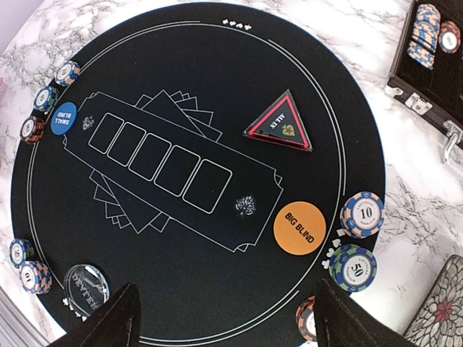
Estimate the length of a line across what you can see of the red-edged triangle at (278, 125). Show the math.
Physical size: about 5.3 cm
Endpoints: (265, 111), (301, 150)
Apparent size = sqrt((301 - 265)^2 + (150 - 111)^2) = 53 px
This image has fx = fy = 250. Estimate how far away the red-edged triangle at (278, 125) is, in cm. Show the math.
Distance = focal length * physical size / apparent size = 250 * 5.3 / 53 = 25.0 cm
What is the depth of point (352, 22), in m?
0.273
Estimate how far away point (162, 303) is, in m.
0.216
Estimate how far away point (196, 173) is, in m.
0.244
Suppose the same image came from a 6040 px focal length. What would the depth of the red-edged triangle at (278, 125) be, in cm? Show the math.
Distance = focal length * physical size / apparent size = 6040 * 5.3 / 53 = 604.0 cm
